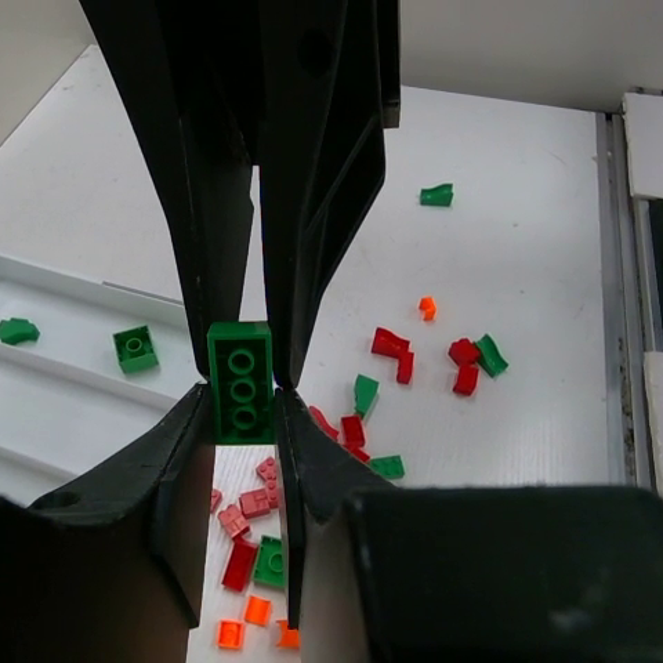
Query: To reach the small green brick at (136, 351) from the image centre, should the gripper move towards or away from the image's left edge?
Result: towards
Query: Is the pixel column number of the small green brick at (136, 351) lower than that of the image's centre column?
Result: yes
